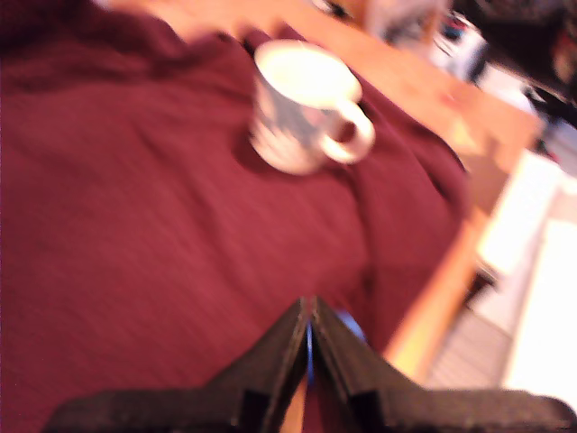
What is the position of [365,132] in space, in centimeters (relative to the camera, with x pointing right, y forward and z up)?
(6.2, 34.2, 7.4)

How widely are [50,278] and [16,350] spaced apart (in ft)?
0.158

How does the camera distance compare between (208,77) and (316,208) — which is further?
(208,77)

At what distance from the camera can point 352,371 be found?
0.083 metres

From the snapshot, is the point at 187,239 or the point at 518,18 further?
the point at 518,18

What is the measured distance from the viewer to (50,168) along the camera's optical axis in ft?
1.039

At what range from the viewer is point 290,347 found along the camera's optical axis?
3.70 inches

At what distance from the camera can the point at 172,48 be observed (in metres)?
0.430

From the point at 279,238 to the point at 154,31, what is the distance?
26.4cm

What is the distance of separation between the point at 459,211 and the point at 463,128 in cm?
18.8

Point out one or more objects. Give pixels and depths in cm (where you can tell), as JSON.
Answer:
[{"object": "blue capsule", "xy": [349, 327]}, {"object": "cup", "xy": [303, 103], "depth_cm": 31.8}]

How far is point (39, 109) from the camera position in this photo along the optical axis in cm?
35.7

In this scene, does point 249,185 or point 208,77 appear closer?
point 249,185

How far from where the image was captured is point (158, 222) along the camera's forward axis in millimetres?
304

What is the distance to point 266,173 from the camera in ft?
1.206

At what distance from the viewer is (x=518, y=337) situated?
0.970 feet

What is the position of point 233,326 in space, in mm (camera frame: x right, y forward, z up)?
(-37, 259, -68)

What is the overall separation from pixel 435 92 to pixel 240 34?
0.271 metres
